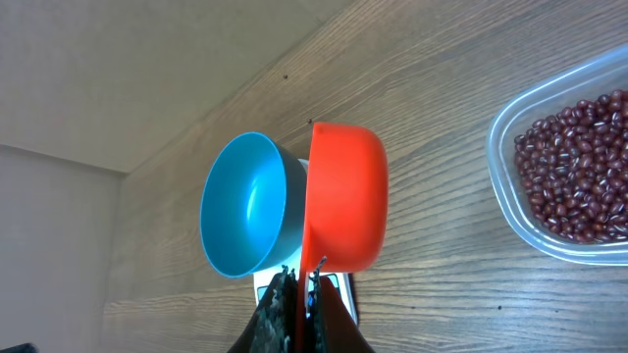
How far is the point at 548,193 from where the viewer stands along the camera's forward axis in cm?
21.7

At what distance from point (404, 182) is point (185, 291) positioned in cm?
47.3

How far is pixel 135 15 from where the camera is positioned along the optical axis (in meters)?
0.448

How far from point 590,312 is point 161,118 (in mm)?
739

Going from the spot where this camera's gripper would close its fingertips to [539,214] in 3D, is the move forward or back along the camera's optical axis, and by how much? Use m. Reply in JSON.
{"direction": "forward", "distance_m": 0.124}

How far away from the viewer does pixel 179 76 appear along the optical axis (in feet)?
1.893

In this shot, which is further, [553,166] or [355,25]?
[355,25]

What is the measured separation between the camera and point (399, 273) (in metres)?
0.324

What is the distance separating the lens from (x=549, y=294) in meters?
0.241

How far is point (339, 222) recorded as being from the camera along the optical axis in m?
0.102

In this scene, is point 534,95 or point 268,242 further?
point 268,242

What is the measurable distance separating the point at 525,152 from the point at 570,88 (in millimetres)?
49

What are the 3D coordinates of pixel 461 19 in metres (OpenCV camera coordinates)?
(0.160, -0.166, 0.337)

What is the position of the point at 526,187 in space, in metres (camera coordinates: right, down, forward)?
(0.155, 0.009, 0.228)

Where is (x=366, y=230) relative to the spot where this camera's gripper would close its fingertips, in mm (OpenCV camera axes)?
(18, -17, 9)

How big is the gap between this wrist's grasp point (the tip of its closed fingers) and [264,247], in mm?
327

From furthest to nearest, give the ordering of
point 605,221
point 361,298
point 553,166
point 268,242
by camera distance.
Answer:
point 268,242
point 361,298
point 553,166
point 605,221

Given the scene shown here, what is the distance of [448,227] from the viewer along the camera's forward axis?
0.989 feet

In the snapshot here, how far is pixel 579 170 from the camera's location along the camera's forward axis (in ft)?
0.679

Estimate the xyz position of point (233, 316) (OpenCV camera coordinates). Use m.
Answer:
(-0.121, 0.218, 0.490)

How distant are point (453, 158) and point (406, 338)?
181 millimetres

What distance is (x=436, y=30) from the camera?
13.99 inches

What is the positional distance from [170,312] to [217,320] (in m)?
0.167

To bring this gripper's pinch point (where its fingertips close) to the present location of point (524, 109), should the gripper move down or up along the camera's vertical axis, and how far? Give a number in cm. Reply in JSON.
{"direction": "up", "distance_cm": 8.0}

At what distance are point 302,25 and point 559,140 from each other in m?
0.393

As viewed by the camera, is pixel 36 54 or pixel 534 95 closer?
pixel 534 95

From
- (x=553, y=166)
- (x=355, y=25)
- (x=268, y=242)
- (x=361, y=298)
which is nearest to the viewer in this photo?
(x=553, y=166)
